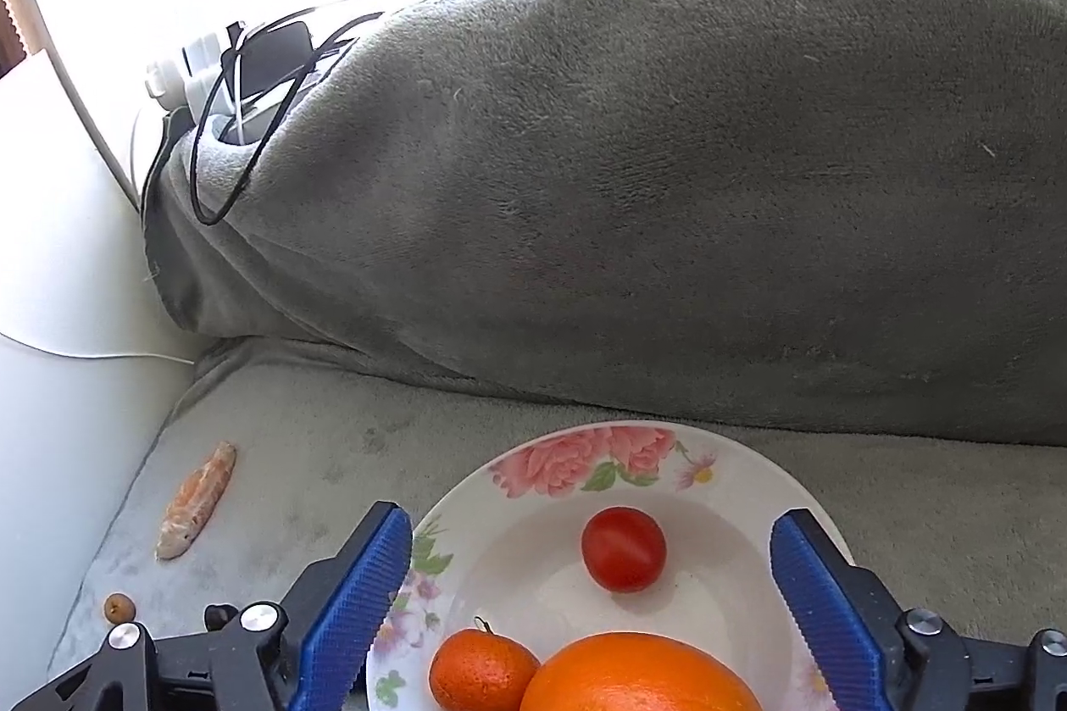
Question: After rotating the photo 90 degrees clockwise, is the blanket-covered hump located at (754,177) lower or higher than the mandarin located at (483,674)?
Answer: lower

Question: To push the blanket-covered hump located at (754,177) away from the mandarin located at (483,674), which side of the blanket-covered hump located at (754,177) does my hand go on, left or right, from the camera's view?
Answer: left

